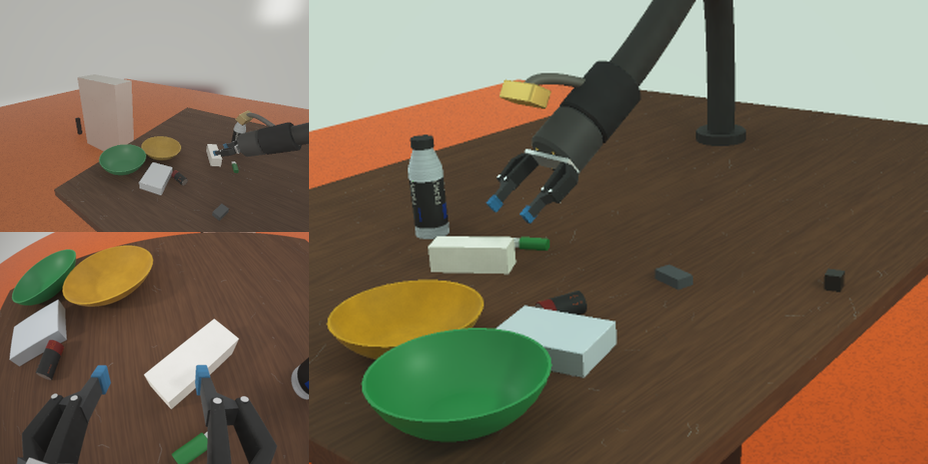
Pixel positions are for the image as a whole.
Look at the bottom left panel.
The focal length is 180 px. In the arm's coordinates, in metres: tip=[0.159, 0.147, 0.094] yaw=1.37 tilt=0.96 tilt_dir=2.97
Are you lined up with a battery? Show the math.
Battery: at (50, 360)
Spot straight below the gripper: (158, 389)
Gap right in the picture: about -0.150 m
Gap up in the picture: about 0.039 m
Picture right, in the arm's axes = (cos(yaw), sin(yaw)) = (cos(1.37), sin(1.37)) = (0.199, 0.980)
Picture up, in the arm's axes = (-sin(yaw), cos(yaw)) = (-0.980, 0.199)
Move = gap right * picture right + gap up * picture up = -0.150 * (0.199, 0.980) + 0.039 * (-0.980, 0.199) = (-0.068, -0.139) m
Target = tip + move = (0.159, 0.147) + (-0.068, -0.139) = (0.091, 0.008) m
Length of the move = sqrt((-0.068)^2 + (-0.139)^2) = 0.155 m
Lined up (within 0.02 m)? 0.155 >= 0.02, so no
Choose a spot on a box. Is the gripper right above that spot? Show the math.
Box: at (38, 333)
Spot straight below the gripper: (158, 389)
Gap right in the picture: about -0.191 m
Gap up in the picture: about 0.084 m
Picture right, in the arm's axes = (cos(yaw), sin(yaw)) = (cos(1.37), sin(1.37)) = (0.199, 0.980)
Picture up, in the arm's axes = (-sin(yaw), cos(yaw)) = (-0.980, 0.199)
Move = gap right * picture right + gap up * picture up = -0.191 * (0.199, 0.980) + 0.084 * (-0.980, 0.199) = (-0.120, -0.170) m
Target = tip + move = (0.159, 0.147) + (-0.120, -0.170) = (0.039, -0.023) m
Length of the move = sqrt((-0.120)^2 + (-0.170)^2) = 0.208 m
Lined up (within 0.02 m)? 0.208 >= 0.02, so no
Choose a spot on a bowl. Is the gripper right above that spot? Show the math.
Bowl: at (107, 276)
Spot straight below the gripper: (158, 389)
Gap right in the picture: about -0.110 m
Gap up in the picture: about 0.218 m
Picture right, in the arm's axes = (cos(yaw), sin(yaw)) = (cos(1.37), sin(1.37)) = (0.199, 0.980)
Picture up, in the arm's axes = (-sin(yaw), cos(yaw)) = (-0.980, 0.199)
Move = gap right * picture right + gap up * picture up = -0.110 * (0.199, 0.980) + 0.218 * (-0.980, 0.199) = (-0.236, -0.064) m
Target = tip + move = (0.159, 0.147) + (-0.236, -0.064) = (-0.077, 0.083) m
Length of the move = sqrt((-0.236)^2 + (-0.064)^2) = 0.245 m
Lined up (within 0.02 m)? 0.245 >= 0.02, so no
